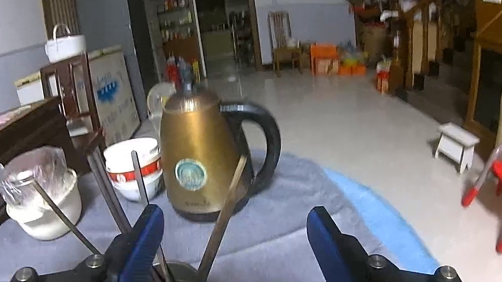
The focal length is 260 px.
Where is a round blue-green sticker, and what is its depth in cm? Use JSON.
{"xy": [190, 173], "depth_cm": 40.7}
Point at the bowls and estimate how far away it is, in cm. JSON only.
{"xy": [121, 161], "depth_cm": 46.7}
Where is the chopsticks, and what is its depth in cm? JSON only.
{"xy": [219, 222], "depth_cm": 21.8}
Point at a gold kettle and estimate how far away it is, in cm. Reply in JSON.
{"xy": [200, 153], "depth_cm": 40.3}
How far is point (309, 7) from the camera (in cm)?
409.1
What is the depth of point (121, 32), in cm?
248.1
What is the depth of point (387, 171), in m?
1.449
